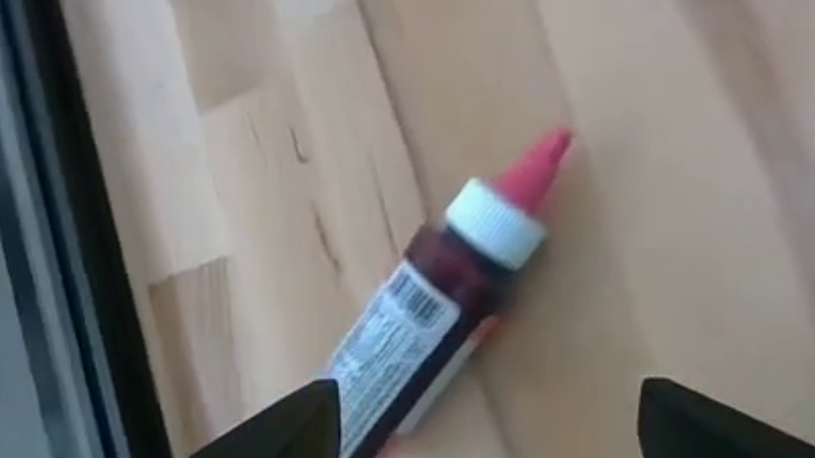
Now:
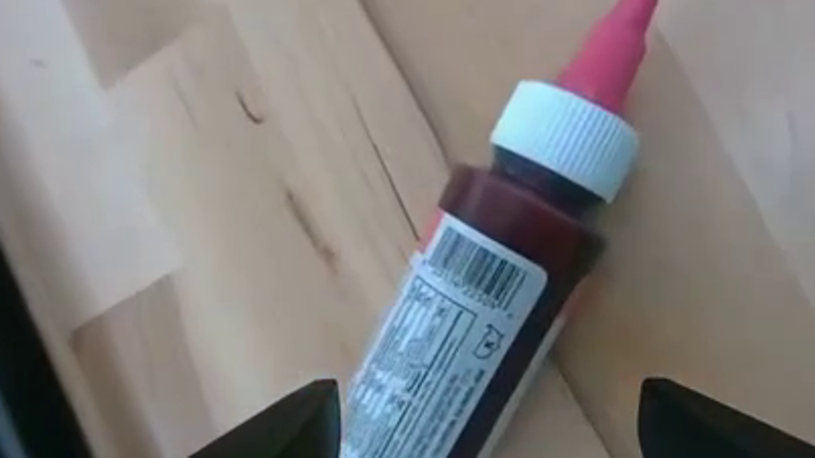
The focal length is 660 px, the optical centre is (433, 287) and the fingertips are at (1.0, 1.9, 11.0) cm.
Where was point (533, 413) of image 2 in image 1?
[453, 400]
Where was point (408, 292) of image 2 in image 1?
[371, 306]
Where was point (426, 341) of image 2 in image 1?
[376, 340]
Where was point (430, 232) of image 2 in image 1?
[394, 267]
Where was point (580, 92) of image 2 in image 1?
[506, 196]
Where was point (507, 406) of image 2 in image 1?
[427, 391]
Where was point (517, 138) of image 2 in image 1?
[461, 218]
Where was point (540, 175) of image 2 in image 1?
[471, 245]
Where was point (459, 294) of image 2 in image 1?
[401, 314]
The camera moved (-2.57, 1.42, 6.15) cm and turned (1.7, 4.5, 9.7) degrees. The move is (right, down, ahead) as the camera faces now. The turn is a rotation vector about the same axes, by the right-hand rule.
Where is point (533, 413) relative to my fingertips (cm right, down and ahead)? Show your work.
In image 1: (453, 400)
Lens distortion: small
Without the rotation = (453, 400) rotated by (-1.7, -4.5, -9.7) degrees = (422, 419)
Parallax in x = 422 - 533 = -111 px
Pixels from centre = 422 - 433 = -11 px
Depth = (focal length * move right - pixels from centre * move ahead) / parallax = (660 * (-2.57) - (-11) * 6.15) / (-111) = (-1696.2 - (-67.65)) / (-111) = -1628.55 / (-111) = 14.7 cm
Right of the camera = (x - centre x) * depth / focal length = (533 - 433) * 14.7 / 660 = 2.2 cm
Down from the camera = (y - centre y) * depth / focal length = (413 - 287) * 14.7 / 660 = 2.8 cm
From the fingertips = (right, down, depth) - fingertips = (2.2, 2.8, 14.7) - (1.0, 1.9, 11.0) = (1.2, 0.9, 3.7) cm
Between the fingers? no
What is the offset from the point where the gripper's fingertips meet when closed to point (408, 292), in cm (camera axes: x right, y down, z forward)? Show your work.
In image 1: (371, 306)
Lens distortion: small
Without the rotation = (371, 306) rotated by (-1.7, -4.5, -9.7) degrees = (324, 341)
Parallax in x = 324 - 408 = -84 px
Pixels from centre = 324 - 433 = -109 px
Depth = (focal length * move right - pixels from centre * move ahead) / parallax = (660 * (-2.57) - (-109) * 6.15) / (-84) = (-1696.2 - (-670.35)) / (-84) = -1025.85 / (-84) = 12.2 cm
Right of the camera = (x - centre x) * depth / focal length = (408 - 433) * 12.2 / 660 = -0.5 cm
Down from the camera = (y - centre y) * depth / focal length = (292 - 287) * 12.2 / 660 = 0.1 cm
From the fingertips = (right, down, depth) - fingertips = (-0.5, 0.1, 12.2) - (1.0, 1.9, 11.0) = (-1.5, -1.8, 1.2) cm
Between the fingers? no
